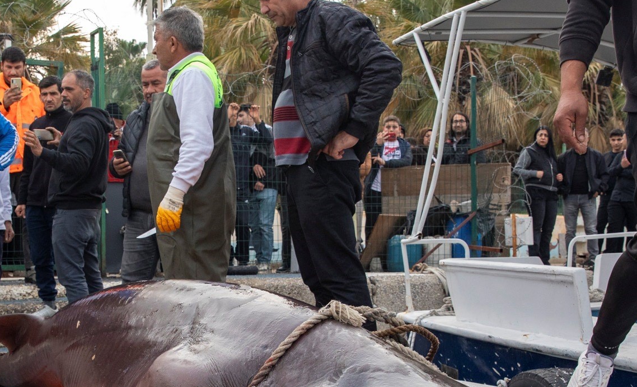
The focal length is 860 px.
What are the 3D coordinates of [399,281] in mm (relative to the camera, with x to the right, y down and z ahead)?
(867, 973, 9528)

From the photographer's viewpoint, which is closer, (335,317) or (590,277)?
(335,317)

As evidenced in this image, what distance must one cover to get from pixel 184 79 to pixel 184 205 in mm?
682

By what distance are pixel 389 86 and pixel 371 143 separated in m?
0.30

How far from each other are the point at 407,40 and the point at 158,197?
3.83m

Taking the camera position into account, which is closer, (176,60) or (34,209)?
(176,60)

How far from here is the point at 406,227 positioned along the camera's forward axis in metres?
10.0

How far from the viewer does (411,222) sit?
413 inches

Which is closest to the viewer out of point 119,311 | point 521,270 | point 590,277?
point 119,311

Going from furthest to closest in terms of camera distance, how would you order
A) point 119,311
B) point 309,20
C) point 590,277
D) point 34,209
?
point 590,277
point 34,209
point 309,20
point 119,311

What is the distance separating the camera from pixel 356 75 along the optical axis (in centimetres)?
420

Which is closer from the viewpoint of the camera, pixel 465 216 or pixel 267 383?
pixel 267 383

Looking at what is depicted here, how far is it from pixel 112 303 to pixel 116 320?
16cm

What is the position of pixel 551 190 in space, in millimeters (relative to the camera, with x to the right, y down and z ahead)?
(2741, -1, 10795)

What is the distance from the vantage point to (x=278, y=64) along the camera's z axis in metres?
4.59

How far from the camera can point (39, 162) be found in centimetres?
658

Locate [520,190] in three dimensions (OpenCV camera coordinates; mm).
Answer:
(2698, -4, 12168)

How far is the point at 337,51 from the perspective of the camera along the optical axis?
420 cm

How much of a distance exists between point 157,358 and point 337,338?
30.5 inches

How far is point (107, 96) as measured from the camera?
32.9 ft

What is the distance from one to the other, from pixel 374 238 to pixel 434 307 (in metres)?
1.41

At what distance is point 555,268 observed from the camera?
5.01 m

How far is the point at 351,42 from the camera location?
415cm
